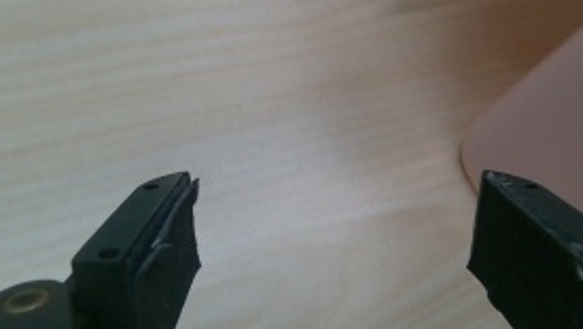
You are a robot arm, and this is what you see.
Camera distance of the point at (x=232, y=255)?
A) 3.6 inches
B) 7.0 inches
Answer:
B) 7.0 inches
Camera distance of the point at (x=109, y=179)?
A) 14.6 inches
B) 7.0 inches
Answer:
B) 7.0 inches
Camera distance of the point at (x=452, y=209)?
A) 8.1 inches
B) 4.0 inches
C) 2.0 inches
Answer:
A) 8.1 inches
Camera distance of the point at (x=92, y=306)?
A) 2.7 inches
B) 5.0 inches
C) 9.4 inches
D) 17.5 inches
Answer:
A) 2.7 inches
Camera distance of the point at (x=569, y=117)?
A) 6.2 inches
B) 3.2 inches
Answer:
A) 6.2 inches
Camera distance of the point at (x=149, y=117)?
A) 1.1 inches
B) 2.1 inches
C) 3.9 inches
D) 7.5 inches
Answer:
D) 7.5 inches
